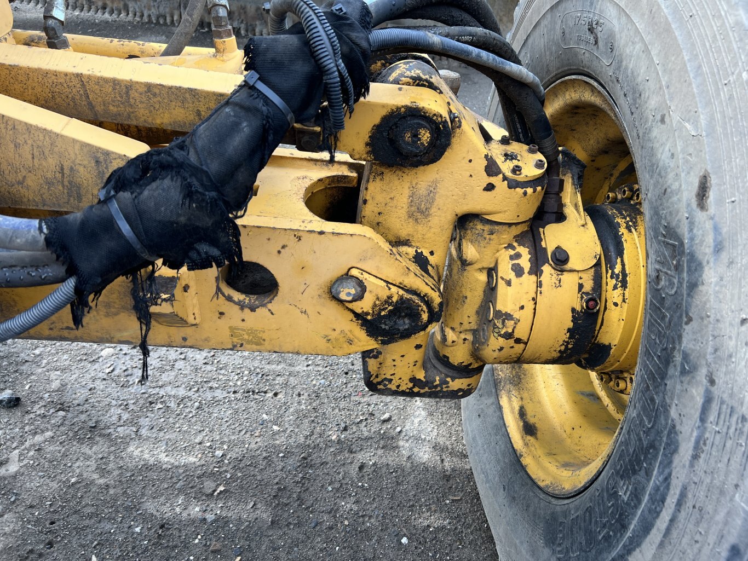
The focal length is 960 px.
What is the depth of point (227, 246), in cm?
116.2
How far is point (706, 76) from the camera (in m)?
1.103
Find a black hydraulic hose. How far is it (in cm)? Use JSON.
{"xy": [512, 105], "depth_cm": 149.5}
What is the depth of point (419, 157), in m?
1.302
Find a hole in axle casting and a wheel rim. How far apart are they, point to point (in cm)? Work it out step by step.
Hole in axle casting: pixel (334, 198), depth ≈ 150.7 cm
Wheel rim: pixel (572, 393), depth ≈ 174.7 cm
Offset in the image plane ≈ 54.2 cm
Depth offset = 174.7 - 150.7 = 24.0 cm
Straight-line distance = √(offset in the image plane² + depth offset²) = √(54.2² + 24.0²) = 59.3 cm
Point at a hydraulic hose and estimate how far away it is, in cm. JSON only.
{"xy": [453, 51], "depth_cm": 134.4}
